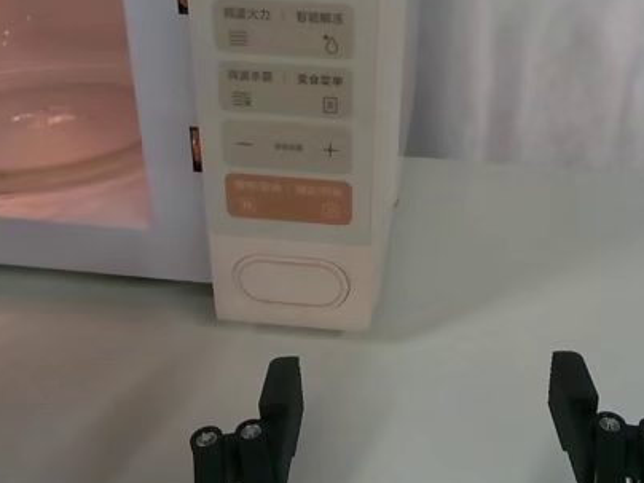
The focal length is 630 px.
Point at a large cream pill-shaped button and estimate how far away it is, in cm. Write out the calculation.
Pixel: (295, 281)
Edge pixels: (234, 276), (349, 286)
Size in the image = sqrt((349 - 234)^2 + (286 - 276)^2) = 115 px
True size: about 5.7 cm
Distance = focal length * true size / size in the image = 630 * 5.7 / 115 = 31.2 cm
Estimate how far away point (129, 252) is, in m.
0.335
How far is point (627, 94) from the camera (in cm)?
60.1
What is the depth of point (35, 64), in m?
0.546
